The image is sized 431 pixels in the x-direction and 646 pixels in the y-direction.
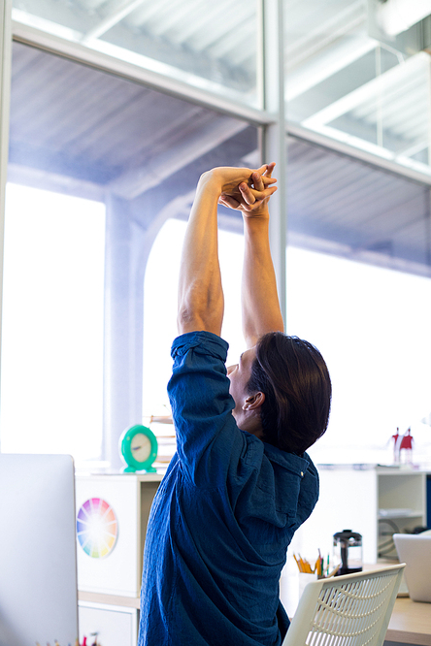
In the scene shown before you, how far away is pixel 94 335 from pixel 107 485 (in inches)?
29.0

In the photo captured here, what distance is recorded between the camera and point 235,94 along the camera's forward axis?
3.77 m

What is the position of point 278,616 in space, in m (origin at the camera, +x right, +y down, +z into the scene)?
(0.11, 0.53, 1.32)

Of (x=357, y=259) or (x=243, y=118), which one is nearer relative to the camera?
(x=243, y=118)

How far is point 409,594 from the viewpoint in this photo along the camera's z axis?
2265 millimetres

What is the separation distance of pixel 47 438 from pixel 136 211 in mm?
1089

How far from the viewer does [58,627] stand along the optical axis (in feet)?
3.34

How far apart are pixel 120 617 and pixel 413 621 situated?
3.03 feet

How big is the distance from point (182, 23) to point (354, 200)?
5.36ft

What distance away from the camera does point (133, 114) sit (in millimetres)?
3374

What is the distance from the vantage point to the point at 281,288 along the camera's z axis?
12.1 feet

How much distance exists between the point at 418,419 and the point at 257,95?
90.1 inches

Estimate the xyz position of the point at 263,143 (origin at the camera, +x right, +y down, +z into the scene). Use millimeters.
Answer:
(257, -962, 3905)

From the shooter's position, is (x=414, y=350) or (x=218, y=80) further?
(x=414, y=350)

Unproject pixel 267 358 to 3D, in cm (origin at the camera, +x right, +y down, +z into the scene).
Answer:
(8, 6, 119)

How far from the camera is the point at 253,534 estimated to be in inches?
45.3

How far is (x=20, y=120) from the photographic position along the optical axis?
291cm

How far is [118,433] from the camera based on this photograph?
10.3ft

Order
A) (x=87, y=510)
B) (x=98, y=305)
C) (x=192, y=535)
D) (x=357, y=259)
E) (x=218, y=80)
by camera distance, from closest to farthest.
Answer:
(x=192, y=535), (x=87, y=510), (x=98, y=305), (x=218, y=80), (x=357, y=259)

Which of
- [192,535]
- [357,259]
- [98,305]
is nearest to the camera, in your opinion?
[192,535]

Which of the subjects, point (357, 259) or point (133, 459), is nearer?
point (133, 459)

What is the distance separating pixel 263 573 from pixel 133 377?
208cm

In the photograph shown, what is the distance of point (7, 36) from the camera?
2.77m
